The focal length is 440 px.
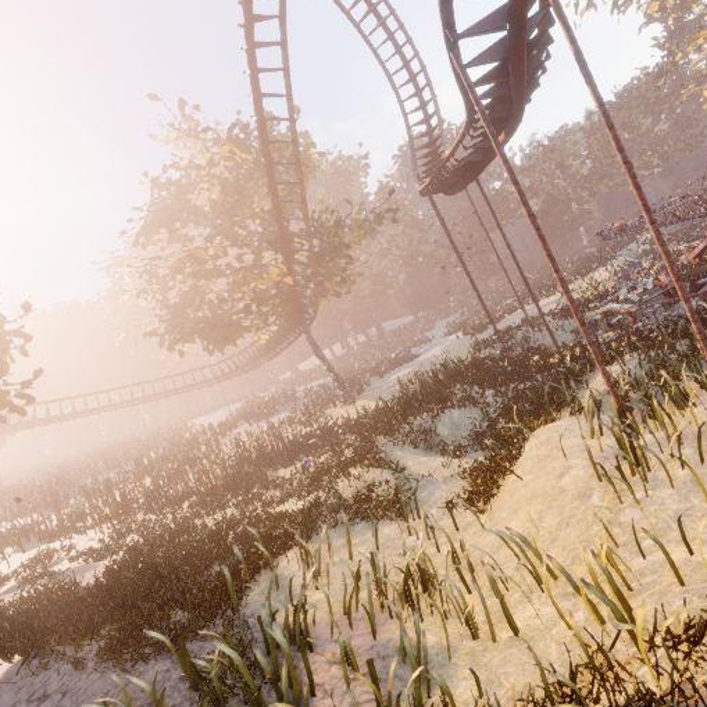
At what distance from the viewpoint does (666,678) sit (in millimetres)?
4140

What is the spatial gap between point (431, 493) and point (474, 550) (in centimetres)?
374

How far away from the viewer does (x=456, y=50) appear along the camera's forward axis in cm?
977

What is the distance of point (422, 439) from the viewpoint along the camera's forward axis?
16.6 meters

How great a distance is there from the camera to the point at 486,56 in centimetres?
974

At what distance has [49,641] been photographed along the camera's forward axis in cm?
1039

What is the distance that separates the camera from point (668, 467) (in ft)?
24.3

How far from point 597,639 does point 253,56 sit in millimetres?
22538

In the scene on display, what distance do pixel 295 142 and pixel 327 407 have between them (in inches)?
663

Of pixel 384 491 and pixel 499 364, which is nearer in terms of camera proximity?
pixel 384 491

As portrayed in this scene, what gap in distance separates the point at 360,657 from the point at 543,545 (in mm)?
3703

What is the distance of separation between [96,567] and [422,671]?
1329 centimetres

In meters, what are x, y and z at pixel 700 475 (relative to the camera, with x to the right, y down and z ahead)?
(5.76, 2.04, 6.89)

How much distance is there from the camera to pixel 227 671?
22.3 feet

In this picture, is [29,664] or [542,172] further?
[542,172]

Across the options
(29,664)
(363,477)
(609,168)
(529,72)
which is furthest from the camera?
(609,168)

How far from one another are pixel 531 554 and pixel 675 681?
354cm

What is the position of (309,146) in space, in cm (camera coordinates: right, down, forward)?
(-249, -1191, 2687)

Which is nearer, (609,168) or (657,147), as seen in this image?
(657,147)

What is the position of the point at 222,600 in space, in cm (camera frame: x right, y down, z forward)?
(-264, 506, 894)

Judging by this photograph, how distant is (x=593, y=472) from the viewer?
8.30 m

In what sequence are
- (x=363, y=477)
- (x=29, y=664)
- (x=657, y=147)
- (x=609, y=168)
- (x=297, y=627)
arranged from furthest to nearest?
(x=609, y=168)
(x=657, y=147)
(x=363, y=477)
(x=29, y=664)
(x=297, y=627)

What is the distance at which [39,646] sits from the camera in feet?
31.9
